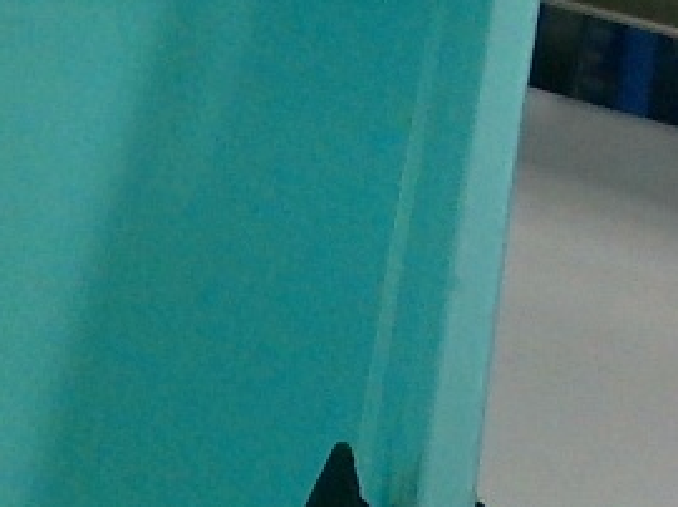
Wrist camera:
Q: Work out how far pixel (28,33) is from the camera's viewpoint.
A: About 20.0 centimetres
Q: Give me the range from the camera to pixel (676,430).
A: About 31.5 centimetres
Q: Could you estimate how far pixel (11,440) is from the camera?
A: About 17.6 centimetres
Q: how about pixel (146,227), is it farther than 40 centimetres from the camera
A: No
